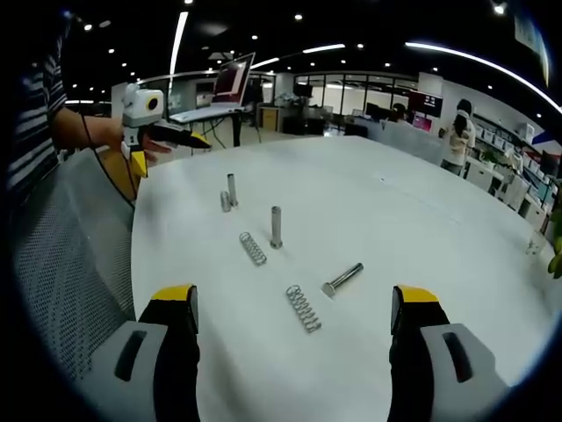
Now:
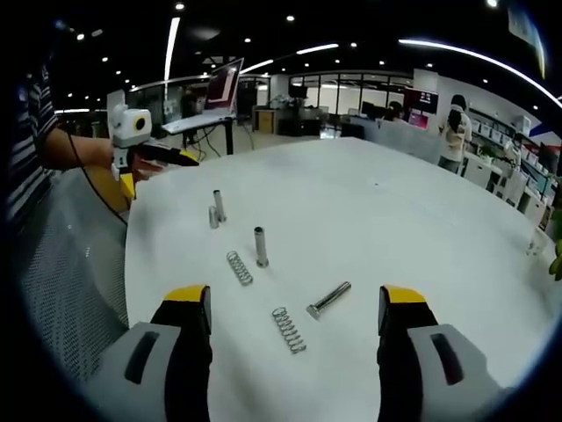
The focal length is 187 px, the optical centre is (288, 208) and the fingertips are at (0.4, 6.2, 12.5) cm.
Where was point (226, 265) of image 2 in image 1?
[238, 245]
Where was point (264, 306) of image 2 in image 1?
[278, 285]
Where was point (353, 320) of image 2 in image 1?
[365, 302]
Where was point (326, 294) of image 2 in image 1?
[340, 274]
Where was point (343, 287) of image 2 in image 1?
[355, 267]
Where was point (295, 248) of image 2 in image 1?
[307, 231]
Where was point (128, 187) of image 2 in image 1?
[139, 165]
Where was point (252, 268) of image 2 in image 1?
[265, 249]
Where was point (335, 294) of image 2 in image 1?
[349, 273]
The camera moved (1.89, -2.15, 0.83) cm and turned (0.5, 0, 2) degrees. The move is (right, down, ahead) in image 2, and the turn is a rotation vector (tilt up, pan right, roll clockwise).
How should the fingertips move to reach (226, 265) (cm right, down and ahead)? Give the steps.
Same point in image 1: (238, 245)
Lens distortion: too large to triangulate
Depth ≈ 23.4 cm
Right of the camera ≈ -8.5 cm
Down from the camera ≈ 7.6 cm
Offset = (right, down, depth) - fingertips = (-8.5, 7.6, 23.4) - (0.4, 6.2, 12.5) = (-8.9, 1.4, 10.9) cm
Is that point where the fingertips would close? no
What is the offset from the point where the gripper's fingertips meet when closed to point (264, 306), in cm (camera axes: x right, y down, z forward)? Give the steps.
Same point in image 1: (278, 285)
Lens distortion: too large to triangulate
Depth ≈ 18.4 cm
Right of the camera ≈ -2.6 cm
Down from the camera ≈ 10.8 cm
Offset = (right, down, depth) - fingertips = (-2.6, 10.8, 18.4) - (0.4, 6.2, 12.5) = (-3.0, 4.6, 5.9) cm
Is that point where the fingertips would close? no
